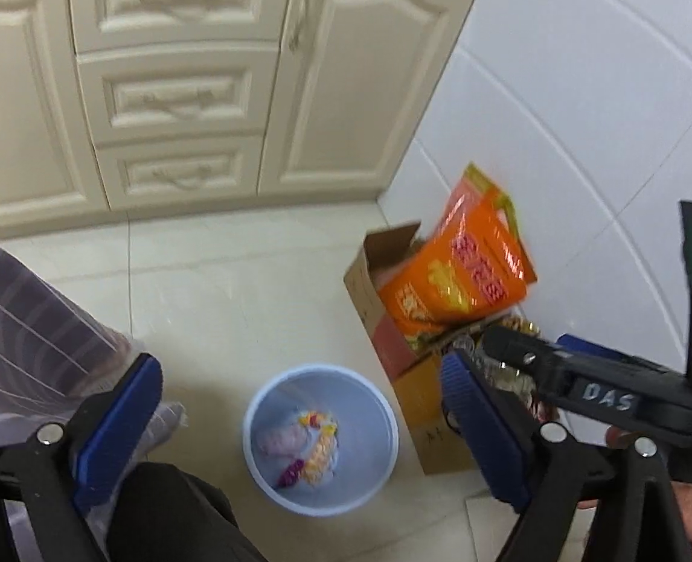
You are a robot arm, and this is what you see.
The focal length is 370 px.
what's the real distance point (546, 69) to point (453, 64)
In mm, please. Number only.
271
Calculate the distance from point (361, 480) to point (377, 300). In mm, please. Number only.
381
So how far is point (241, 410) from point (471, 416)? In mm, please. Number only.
757
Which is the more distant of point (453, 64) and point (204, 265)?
point (204, 265)
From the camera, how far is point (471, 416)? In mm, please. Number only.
98
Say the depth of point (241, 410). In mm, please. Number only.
763
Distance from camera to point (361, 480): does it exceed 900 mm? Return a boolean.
false
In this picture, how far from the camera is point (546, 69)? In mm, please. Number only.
541
